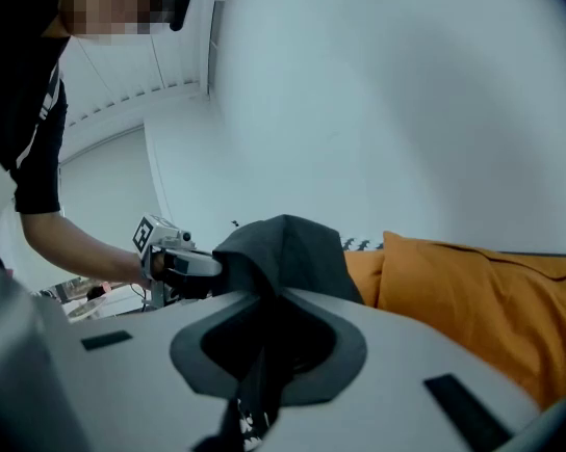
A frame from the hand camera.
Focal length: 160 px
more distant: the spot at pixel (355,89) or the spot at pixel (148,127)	the spot at pixel (148,127)
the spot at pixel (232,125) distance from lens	1.34 metres
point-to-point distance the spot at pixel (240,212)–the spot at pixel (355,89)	1.78 metres
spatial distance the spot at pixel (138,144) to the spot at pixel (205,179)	1.23 metres
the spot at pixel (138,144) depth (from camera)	1.55 metres
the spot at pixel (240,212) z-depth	1.94 metres
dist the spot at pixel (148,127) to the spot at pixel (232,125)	1.30 metres
